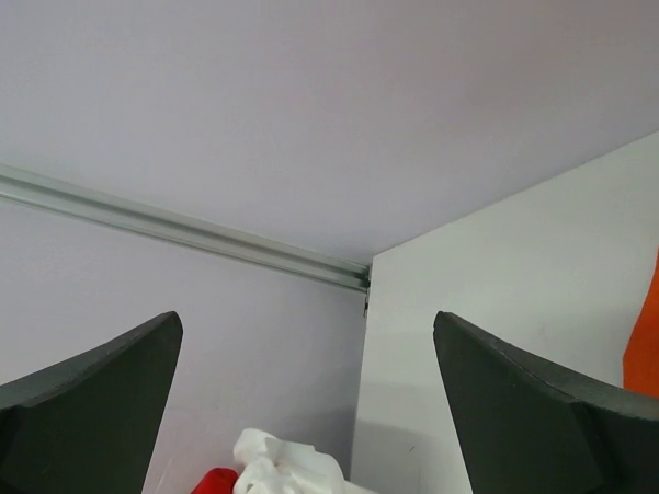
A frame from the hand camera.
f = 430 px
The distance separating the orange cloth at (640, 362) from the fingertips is 7.8 inches.
